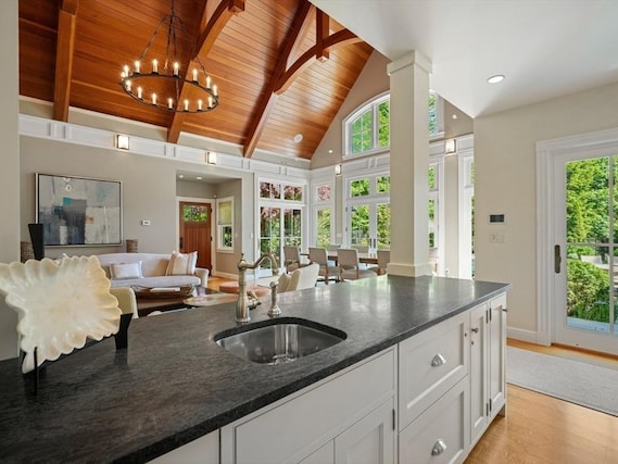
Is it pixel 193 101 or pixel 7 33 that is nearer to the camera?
pixel 7 33

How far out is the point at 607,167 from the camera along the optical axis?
2797mm

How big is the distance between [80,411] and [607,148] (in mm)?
4028

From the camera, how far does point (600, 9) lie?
174 cm

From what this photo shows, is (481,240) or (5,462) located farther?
(481,240)

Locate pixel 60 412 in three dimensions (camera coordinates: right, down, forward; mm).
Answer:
(-487, 354, 629)

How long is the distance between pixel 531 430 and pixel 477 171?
263 centimetres

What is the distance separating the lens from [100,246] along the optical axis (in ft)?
18.7

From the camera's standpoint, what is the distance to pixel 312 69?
667cm

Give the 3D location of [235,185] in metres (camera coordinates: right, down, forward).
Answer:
(-1.83, -1.16, 7.83)

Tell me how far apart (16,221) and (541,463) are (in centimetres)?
251

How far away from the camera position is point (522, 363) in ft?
8.93

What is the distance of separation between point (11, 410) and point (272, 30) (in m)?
6.52

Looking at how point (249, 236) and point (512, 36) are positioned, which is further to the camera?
point (249, 236)

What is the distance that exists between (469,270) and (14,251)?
5.92 metres

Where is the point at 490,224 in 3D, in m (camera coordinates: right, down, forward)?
(2.05, -0.09, 3.44)

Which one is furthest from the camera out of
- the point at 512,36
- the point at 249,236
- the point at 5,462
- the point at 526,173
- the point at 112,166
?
the point at 249,236

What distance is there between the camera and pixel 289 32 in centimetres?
591

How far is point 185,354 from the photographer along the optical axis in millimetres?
921

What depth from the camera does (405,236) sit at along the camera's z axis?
2318 mm

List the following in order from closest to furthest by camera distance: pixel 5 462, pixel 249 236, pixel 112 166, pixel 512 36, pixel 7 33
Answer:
pixel 5 462 < pixel 7 33 < pixel 512 36 < pixel 112 166 < pixel 249 236

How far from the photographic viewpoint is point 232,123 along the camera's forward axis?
22.8 ft

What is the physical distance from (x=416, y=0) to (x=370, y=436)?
6.99 ft
